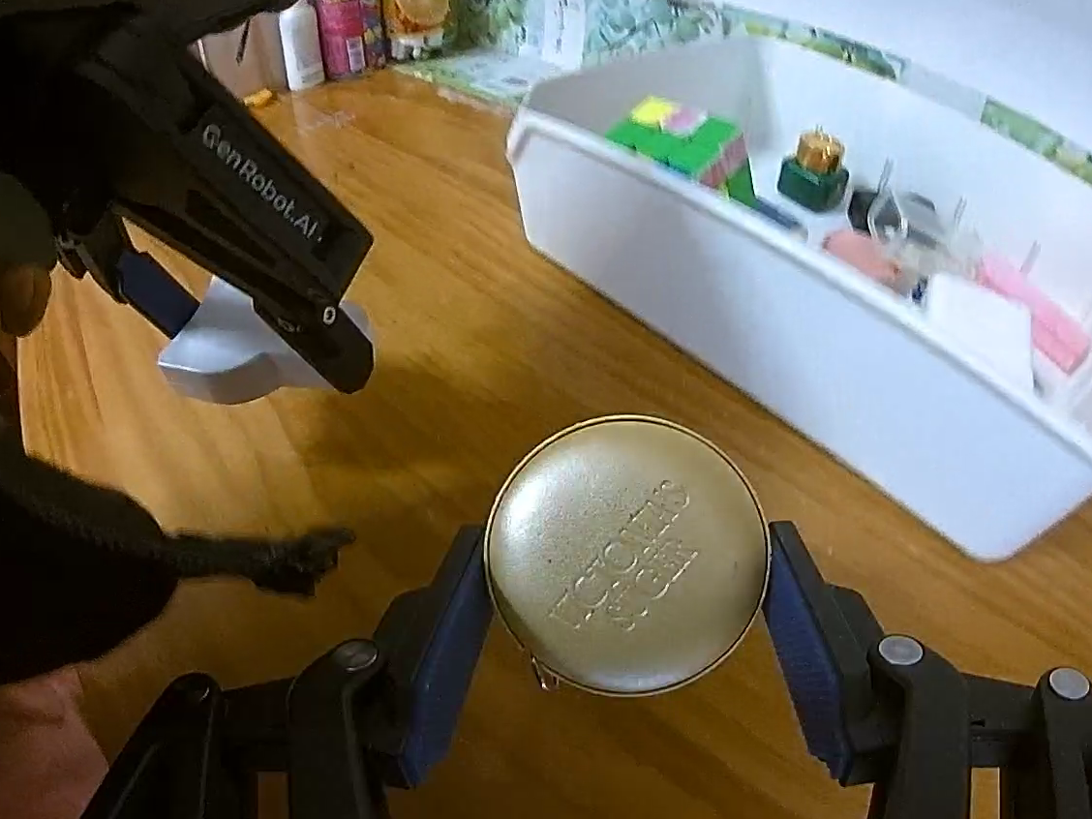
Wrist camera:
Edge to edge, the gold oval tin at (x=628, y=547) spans 1.9 inches.
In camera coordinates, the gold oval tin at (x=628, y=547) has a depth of 3.9 inches.
